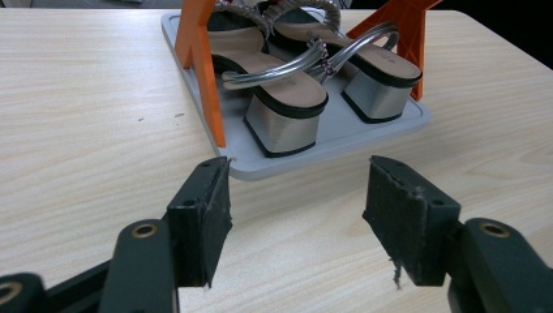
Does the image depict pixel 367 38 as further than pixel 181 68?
No

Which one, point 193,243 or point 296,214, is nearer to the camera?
point 193,243

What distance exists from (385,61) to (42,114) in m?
0.301

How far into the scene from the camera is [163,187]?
210mm

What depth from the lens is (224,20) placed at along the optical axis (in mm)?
333

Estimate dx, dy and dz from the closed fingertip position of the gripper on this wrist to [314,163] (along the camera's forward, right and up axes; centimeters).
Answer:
(14.0, 2.5, 0.2)

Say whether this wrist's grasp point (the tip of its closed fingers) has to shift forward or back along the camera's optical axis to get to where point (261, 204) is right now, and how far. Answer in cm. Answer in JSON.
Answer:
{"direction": "forward", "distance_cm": 10.4}

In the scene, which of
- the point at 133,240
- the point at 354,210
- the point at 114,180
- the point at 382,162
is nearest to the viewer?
the point at 133,240

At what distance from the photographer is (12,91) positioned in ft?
0.787

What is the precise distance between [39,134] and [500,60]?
24.68 inches

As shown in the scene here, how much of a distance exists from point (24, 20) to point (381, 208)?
0.406 meters

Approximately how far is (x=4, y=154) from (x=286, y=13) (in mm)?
327

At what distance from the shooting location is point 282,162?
0.233m

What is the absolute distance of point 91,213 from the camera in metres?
0.189

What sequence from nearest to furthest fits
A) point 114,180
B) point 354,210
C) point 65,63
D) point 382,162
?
point 382,162 < point 114,180 < point 354,210 < point 65,63

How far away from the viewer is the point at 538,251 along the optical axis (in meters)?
0.239

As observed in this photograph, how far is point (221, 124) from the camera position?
225 millimetres

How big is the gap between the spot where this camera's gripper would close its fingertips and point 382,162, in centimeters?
3.2

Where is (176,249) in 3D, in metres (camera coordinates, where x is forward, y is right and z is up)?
(0.072, -0.025, -0.024)

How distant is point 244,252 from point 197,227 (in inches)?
5.11

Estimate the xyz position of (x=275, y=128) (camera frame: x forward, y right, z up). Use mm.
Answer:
(216, 0, 22)

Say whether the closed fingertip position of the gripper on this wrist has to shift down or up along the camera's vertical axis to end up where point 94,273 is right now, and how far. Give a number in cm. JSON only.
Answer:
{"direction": "down", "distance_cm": 1.9}

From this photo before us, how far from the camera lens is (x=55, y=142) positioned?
21.7 cm

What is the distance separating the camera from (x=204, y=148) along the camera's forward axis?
0.241 m

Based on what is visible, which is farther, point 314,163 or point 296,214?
point 314,163

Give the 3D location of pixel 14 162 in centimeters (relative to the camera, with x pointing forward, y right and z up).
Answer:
(20.1, -18.7, -0.4)
